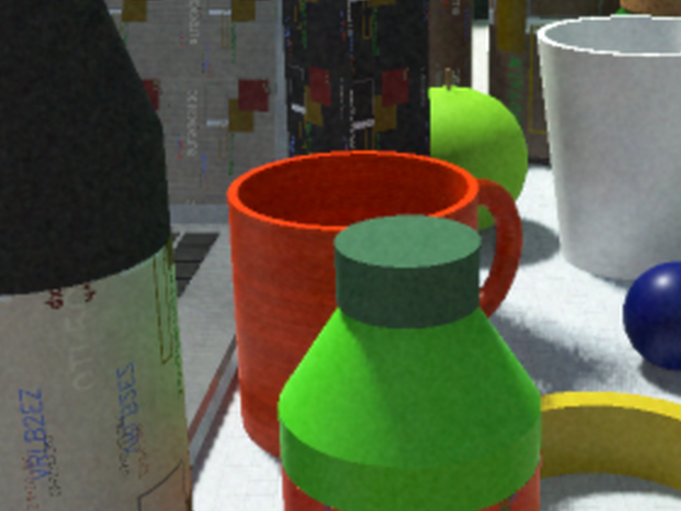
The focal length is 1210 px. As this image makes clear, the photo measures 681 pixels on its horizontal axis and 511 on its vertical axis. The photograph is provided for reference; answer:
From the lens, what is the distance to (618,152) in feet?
1.640

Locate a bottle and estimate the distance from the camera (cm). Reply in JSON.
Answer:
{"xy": [27, 251], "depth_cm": 23.3}

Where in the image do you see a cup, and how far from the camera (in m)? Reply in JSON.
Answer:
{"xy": [636, 135], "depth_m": 0.494}

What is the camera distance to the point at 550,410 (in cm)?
37.3

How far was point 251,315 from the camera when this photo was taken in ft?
1.272

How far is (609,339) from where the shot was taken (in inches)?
18.58

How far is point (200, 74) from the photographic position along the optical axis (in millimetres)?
574

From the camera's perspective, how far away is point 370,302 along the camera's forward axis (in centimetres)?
23.8
